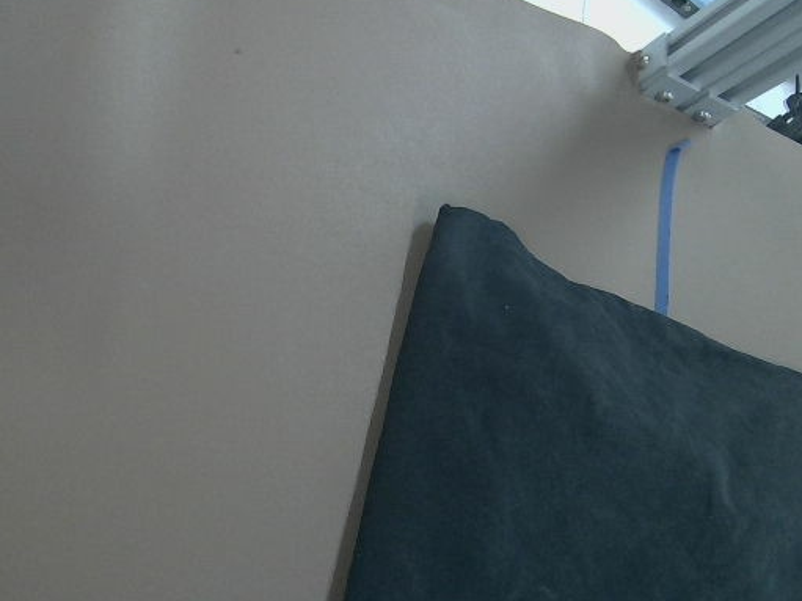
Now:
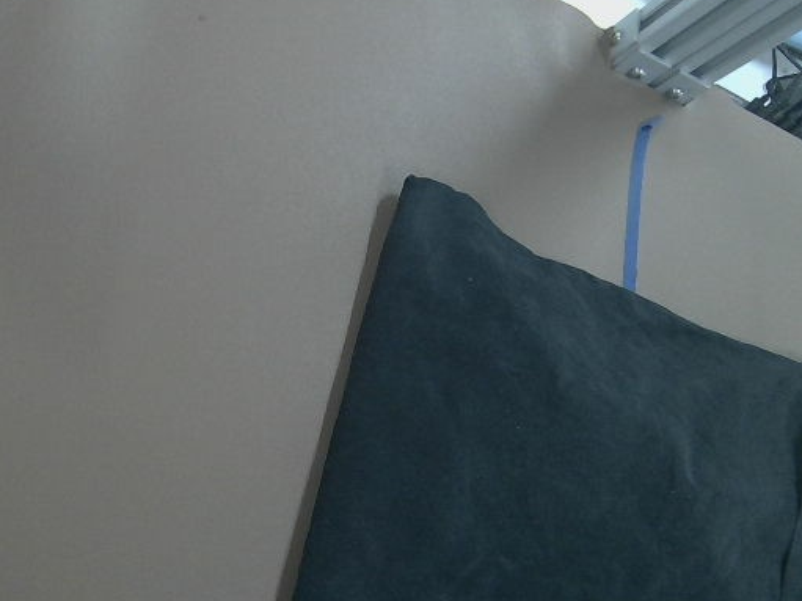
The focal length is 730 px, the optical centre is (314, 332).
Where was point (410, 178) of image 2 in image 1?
[445, 207]
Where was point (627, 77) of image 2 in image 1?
[655, 101]
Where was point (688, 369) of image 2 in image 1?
[722, 393]
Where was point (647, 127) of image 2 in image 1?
[675, 150]
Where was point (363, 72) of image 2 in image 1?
[396, 102]
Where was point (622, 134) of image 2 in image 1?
[651, 157]
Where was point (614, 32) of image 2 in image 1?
[641, 56]
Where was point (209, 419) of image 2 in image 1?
[252, 451]
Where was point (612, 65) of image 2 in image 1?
[640, 88]
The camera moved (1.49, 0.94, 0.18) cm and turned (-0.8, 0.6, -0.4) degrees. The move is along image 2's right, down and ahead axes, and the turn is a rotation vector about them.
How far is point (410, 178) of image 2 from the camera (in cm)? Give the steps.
In image 1: (445, 207)
Lens distortion: small
Without the rotation = (445, 207) rotated by (0.8, -0.6, 0.4) degrees = (438, 198)
Disparity in x = 438 − 410 = 28 px
Pixels from centre = 438 − 314 = 124 px
Depth = (focal length × move right − pixels from centre × move ahead) / disparity = (730 × 1.49 − 124 × 0.18) / 28 = (1087.7 − 22.32) / 28 = 1065.38 / 28 = 38.0 cm
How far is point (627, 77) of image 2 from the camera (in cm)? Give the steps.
In image 1: (655, 101)
Lens distortion: small
Without the rotation = (655, 101) rotated by (0.8, -0.6, 0.4) degrees = (649, 93)
Disparity in x = 649 − 627 = 22 px
Pixels from centre = 649 − 314 = 335 px
Depth = (focal length × move right − pixels from centre × move ahead) / disparity = (730 × 1.49 − 335 × 0.18) / 22 = (1087.7 − 60.3) / 22 = 1027.4 / 22 = 46.7 cm
